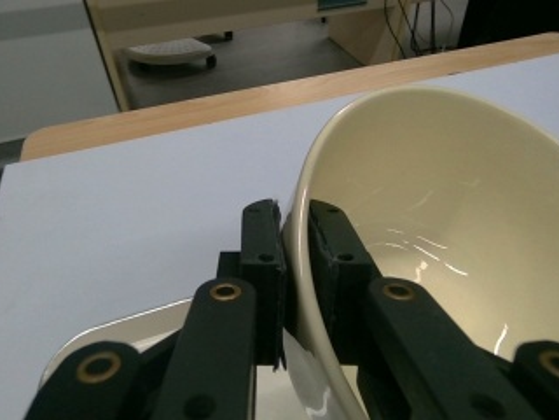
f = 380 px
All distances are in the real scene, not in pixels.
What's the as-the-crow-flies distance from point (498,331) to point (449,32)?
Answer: approximately 190.3 centimetres
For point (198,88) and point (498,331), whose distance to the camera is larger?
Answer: point (198,88)
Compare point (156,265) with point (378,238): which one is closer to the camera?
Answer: point (378,238)
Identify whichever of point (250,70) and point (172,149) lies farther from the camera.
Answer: point (250,70)
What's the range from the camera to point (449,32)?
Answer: approximately 173.0 centimetres
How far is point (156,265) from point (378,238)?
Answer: approximately 16.4 centimetres
